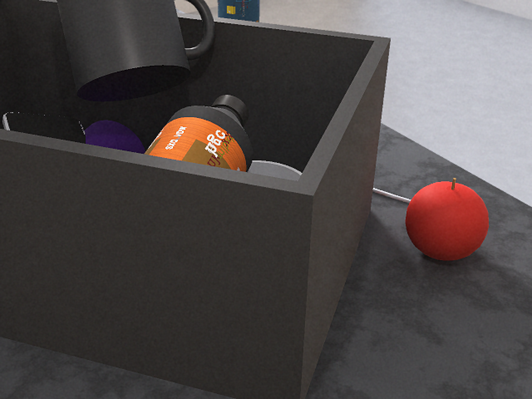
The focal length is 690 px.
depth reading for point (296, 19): 146.0 inches
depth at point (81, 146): 15.9 inches
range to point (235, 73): 24.4 inches
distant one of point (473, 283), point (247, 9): point (247, 9)
